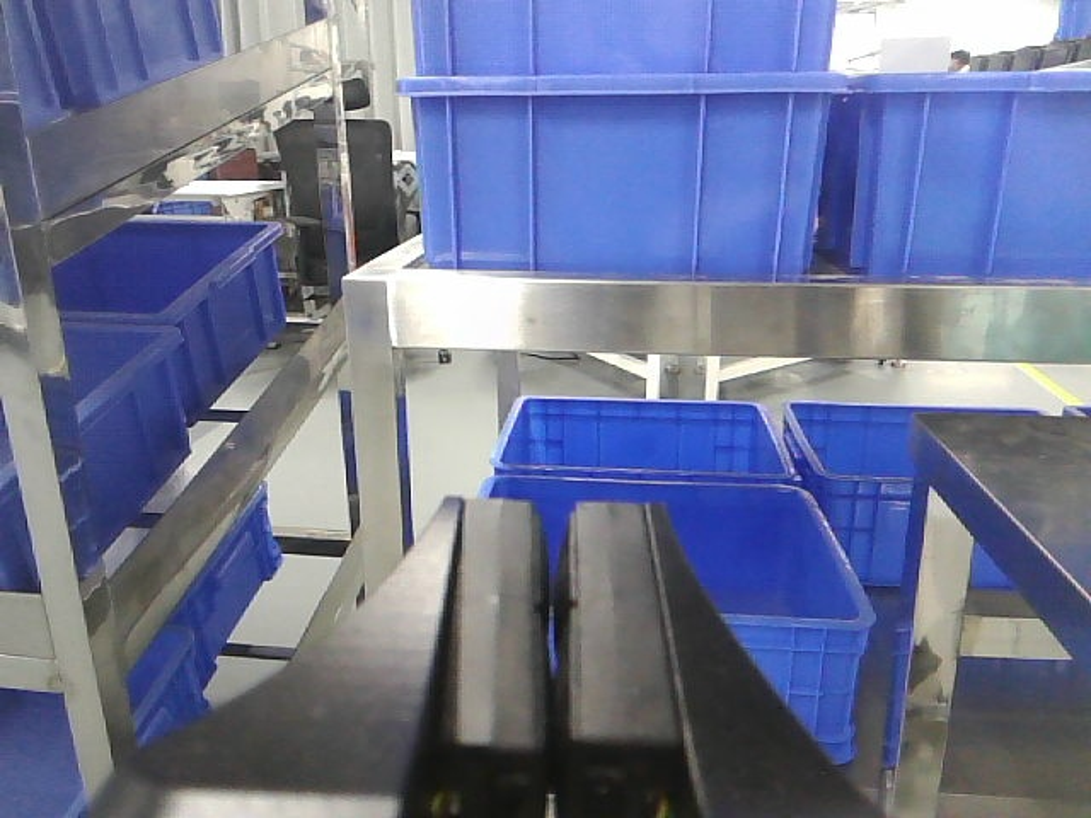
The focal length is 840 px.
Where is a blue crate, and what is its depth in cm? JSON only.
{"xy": [631, 178], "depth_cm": 67.6}
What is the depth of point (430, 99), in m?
0.672
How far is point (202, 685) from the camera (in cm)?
112.6
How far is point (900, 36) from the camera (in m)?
0.745
